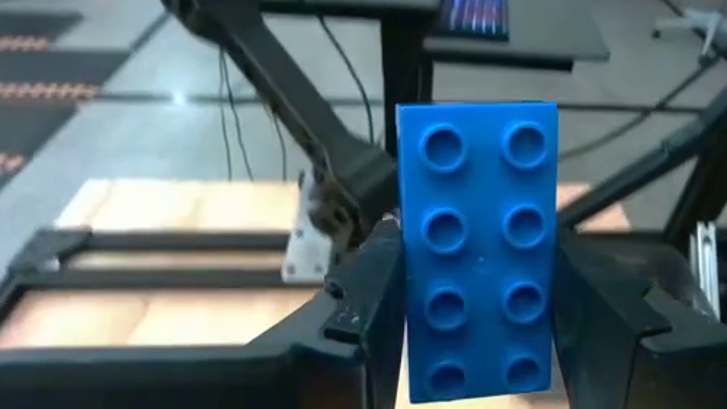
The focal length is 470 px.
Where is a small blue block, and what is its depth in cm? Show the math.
Pixel: (479, 149)
Opposite edges: (477, 103), (484, 394)
Size in pixels = √((484 − 477)² + (394 − 103)²) = 291 px
True size ≈ 6.1 cm
Distance from the camera = focal length × true size ÷ size in pixels = 470 × 6.1 ÷ 291 = 9.9 cm
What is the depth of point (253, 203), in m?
0.632
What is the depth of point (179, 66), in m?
2.588
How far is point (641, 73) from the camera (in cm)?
268.1
